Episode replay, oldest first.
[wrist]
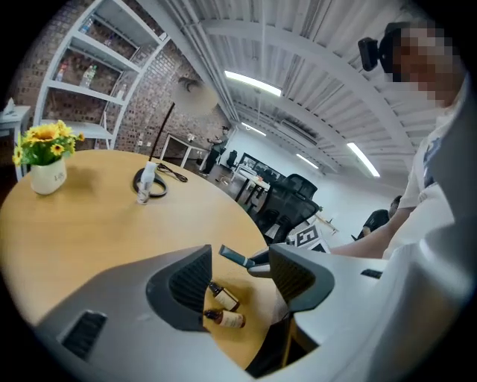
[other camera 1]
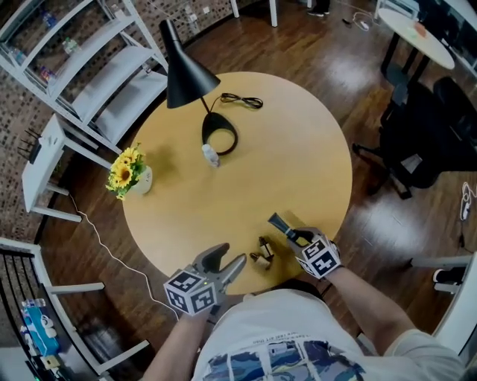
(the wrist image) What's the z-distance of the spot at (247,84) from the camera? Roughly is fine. about 237cm
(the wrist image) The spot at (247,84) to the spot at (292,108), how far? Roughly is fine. about 135cm
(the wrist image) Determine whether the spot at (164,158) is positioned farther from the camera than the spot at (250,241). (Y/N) Y
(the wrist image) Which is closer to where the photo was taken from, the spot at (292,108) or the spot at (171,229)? the spot at (171,229)
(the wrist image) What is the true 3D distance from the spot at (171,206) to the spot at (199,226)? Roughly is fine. about 13cm
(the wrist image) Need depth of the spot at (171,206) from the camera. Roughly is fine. about 38cm
